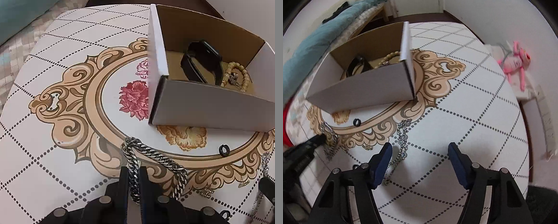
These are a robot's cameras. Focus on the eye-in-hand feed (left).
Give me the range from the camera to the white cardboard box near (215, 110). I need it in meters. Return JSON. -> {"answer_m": 0.110}
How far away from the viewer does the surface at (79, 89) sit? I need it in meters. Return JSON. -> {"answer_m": 0.159}
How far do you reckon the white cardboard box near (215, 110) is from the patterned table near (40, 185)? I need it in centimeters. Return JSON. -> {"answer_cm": 17.6}
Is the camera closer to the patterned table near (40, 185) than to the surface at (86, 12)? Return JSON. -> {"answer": true}
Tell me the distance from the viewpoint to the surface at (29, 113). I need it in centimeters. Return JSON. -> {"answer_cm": 14.3}
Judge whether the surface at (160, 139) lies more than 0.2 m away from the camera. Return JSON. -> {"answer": false}
